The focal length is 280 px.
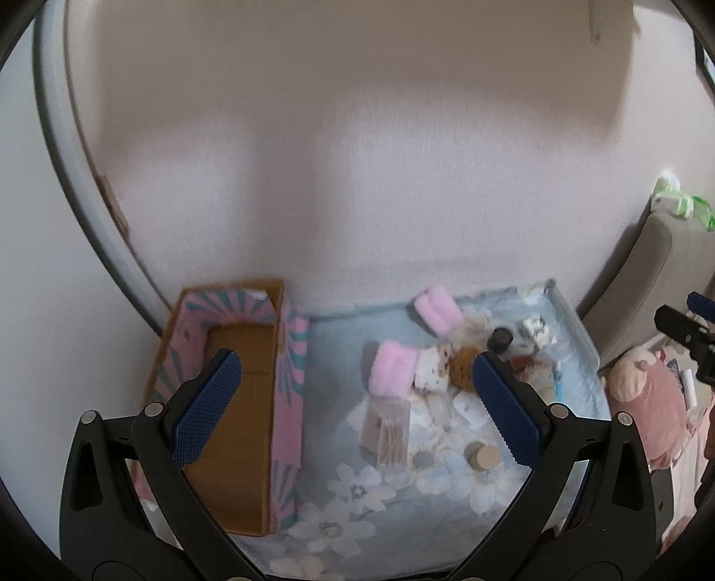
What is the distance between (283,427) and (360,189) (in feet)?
0.931

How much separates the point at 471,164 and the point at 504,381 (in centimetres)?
28.3

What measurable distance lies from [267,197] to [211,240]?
105 millimetres

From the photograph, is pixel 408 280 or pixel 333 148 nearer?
pixel 333 148

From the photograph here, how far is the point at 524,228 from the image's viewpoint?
0.361 m

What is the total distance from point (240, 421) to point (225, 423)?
0.084 feet

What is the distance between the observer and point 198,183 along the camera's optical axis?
272 millimetres

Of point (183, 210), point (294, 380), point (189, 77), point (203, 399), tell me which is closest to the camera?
point (203, 399)

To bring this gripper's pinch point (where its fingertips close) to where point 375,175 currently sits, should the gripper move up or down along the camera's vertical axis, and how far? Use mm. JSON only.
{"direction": "up", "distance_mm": 154}

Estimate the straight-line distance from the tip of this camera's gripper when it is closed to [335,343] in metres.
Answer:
0.289

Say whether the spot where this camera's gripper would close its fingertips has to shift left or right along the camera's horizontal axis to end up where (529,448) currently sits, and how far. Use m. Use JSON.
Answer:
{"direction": "right", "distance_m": 0.051}

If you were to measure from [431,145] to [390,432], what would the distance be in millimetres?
347

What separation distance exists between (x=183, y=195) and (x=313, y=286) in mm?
230

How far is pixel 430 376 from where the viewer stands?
36.1 centimetres

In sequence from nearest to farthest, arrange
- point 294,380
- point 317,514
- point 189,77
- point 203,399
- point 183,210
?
1. point 203,399
2. point 189,77
3. point 317,514
4. point 183,210
5. point 294,380

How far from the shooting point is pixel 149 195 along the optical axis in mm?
263

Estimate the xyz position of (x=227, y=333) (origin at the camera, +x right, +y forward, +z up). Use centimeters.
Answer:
(-21.9, 42.3, -8.8)

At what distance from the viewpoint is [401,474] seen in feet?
0.885

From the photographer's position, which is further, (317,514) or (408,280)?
(408,280)

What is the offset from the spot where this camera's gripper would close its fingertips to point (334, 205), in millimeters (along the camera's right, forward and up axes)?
(-27, 191, 125)

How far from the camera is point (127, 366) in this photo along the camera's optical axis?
26.7cm

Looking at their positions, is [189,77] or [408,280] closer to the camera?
[189,77]

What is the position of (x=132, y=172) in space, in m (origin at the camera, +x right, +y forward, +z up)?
(-0.276, 0.234, 0.133)

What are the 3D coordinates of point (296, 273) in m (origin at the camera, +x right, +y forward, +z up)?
(-0.088, 0.393, 0.011)

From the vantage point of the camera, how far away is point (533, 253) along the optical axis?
0.400m

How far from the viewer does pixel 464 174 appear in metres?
0.298

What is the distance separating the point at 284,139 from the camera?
0.832ft
